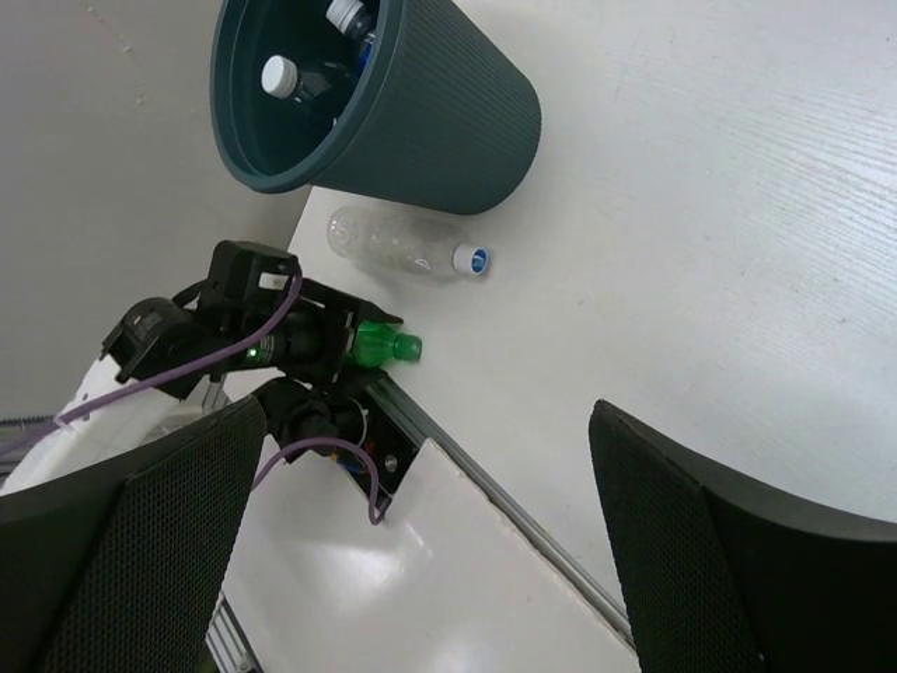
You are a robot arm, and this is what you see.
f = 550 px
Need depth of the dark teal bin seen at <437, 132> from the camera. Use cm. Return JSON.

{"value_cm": 43.6}

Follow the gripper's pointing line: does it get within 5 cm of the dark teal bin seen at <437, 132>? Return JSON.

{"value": false}

